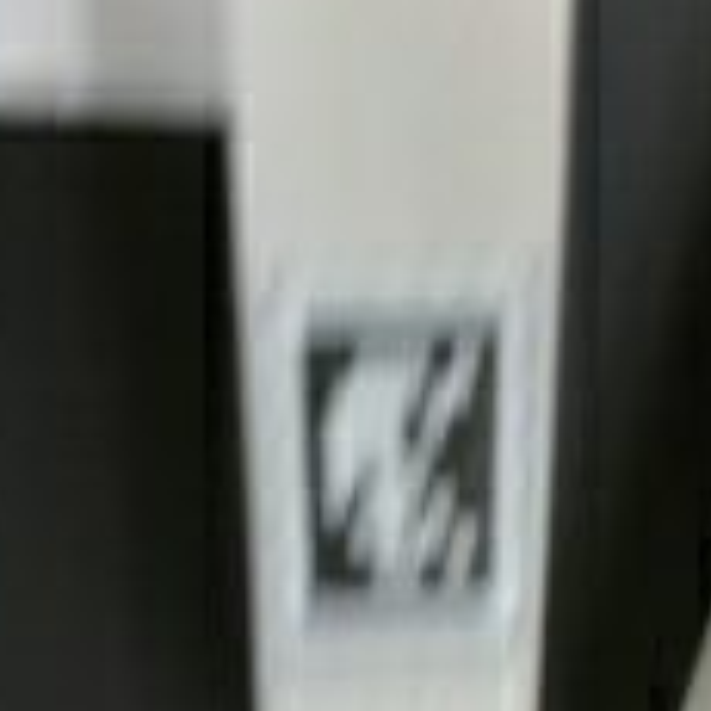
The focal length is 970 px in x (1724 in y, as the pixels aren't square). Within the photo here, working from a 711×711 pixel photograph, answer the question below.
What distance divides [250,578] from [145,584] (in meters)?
0.015

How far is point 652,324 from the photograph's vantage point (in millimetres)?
136

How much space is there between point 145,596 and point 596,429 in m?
0.067

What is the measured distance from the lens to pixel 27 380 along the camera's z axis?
0.437 feet

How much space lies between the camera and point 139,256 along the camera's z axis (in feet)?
0.429

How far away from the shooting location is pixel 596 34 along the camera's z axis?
0.128 meters

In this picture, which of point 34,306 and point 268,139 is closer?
point 268,139

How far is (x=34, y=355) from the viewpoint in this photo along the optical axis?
133 millimetres

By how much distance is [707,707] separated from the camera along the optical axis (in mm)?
146

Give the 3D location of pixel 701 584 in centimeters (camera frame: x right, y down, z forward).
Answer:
(5.2, 2.0, 14.7)

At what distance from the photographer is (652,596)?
14.7cm

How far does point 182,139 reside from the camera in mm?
128

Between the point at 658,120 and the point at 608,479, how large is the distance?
3.0 cm

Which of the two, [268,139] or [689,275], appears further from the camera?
[689,275]

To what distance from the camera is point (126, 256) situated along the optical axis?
13.1 centimetres

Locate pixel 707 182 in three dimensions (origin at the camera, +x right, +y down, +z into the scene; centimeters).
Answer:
(4.8, -1.3, 13.3)

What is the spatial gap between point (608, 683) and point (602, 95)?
2.07 inches

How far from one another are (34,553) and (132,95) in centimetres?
4.1

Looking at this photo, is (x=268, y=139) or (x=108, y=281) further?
(x=108, y=281)

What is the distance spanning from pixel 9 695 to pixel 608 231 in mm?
94

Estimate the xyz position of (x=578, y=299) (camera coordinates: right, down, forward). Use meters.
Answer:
(0.031, -0.004, 0.134)
